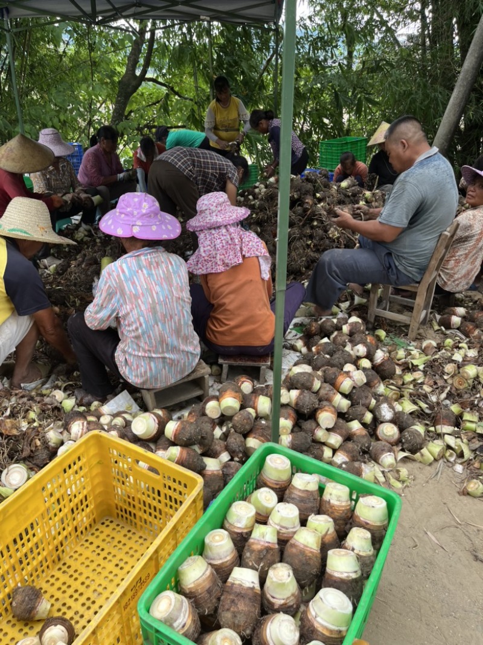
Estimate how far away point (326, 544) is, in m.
1.67
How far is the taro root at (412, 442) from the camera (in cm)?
278.3
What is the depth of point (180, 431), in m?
2.39
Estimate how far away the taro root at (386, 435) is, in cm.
282.4
